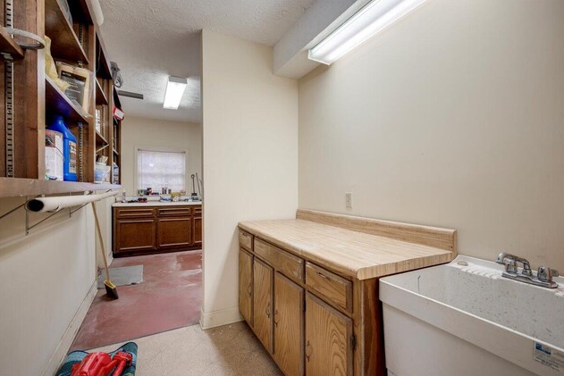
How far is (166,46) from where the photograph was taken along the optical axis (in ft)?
8.17

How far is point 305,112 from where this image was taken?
8.27 feet

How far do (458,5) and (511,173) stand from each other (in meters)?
0.88

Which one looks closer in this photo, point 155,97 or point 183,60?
point 183,60

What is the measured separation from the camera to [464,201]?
127cm

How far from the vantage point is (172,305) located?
2582mm

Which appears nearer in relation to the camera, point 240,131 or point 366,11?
point 366,11

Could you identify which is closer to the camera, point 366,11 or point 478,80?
point 478,80

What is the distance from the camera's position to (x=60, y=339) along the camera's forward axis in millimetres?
1751

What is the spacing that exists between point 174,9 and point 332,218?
2018 millimetres

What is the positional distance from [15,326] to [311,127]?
2.32m

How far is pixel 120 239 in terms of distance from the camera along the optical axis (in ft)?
13.8

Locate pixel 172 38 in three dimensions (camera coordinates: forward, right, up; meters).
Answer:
(2.35, -1.00, 1.37)

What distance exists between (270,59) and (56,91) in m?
1.82

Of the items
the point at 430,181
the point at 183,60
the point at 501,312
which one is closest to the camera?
the point at 501,312

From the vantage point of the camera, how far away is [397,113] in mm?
1614

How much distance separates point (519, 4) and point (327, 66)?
1323mm

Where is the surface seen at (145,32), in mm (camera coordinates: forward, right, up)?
(2249, -1201, 1366)

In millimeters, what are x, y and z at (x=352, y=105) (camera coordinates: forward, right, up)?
(1956, 539, 627)

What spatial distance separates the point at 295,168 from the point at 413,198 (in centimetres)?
130

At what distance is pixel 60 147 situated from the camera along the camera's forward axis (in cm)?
129

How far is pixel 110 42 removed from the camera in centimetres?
241

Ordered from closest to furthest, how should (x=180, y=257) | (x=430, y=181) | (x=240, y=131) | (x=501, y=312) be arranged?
1. (x=501, y=312)
2. (x=430, y=181)
3. (x=240, y=131)
4. (x=180, y=257)
